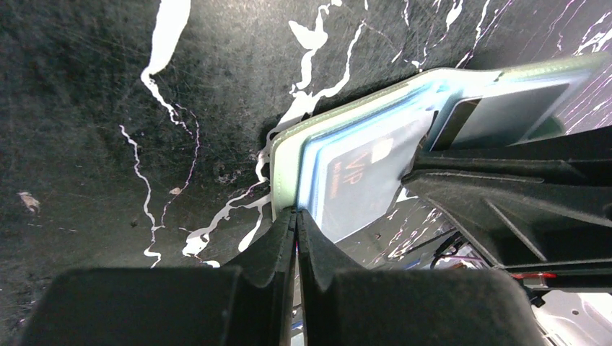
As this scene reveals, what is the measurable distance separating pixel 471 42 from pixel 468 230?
0.10 m

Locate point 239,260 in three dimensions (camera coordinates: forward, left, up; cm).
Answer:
(8.4, 1.6, -2.3)

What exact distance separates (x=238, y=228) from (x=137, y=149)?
0.07 m

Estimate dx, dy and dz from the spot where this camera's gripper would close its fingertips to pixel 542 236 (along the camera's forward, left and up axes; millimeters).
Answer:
(7, -125, -13)

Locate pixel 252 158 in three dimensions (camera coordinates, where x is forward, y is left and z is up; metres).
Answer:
(0.110, 0.017, 0.006)

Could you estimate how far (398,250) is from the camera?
0.36 meters

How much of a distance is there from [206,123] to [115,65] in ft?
0.09

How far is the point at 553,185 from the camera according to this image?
0.429 ft

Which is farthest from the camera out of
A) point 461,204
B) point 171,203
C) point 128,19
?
point 461,204

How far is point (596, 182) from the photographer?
13.4cm

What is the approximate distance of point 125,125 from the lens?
0.252 feet

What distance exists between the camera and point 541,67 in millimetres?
137

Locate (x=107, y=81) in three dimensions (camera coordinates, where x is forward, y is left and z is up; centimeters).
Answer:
(6.7, 4.2, 2.1)

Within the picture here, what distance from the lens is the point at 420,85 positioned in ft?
0.41

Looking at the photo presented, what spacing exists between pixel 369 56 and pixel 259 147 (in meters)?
0.05

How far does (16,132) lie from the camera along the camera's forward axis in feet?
0.21

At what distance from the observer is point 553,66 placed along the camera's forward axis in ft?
0.45

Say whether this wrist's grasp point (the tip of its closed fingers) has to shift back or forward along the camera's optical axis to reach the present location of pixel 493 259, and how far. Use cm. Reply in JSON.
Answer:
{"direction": "forward", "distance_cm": 2.2}

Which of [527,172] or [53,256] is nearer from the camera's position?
[53,256]

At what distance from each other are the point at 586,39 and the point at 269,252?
0.718 ft

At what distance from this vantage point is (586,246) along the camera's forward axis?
143 millimetres

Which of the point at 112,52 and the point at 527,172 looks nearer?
the point at 112,52

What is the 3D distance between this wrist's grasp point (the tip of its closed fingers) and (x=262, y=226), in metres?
0.02

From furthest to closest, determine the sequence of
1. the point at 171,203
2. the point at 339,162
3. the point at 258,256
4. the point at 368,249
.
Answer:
the point at 368,249 > the point at 339,162 > the point at 171,203 > the point at 258,256

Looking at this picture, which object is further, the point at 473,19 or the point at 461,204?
the point at 461,204

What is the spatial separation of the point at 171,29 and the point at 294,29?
0.100 ft

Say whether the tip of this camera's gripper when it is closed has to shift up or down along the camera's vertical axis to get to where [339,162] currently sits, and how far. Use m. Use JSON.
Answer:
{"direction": "up", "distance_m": 0.023}
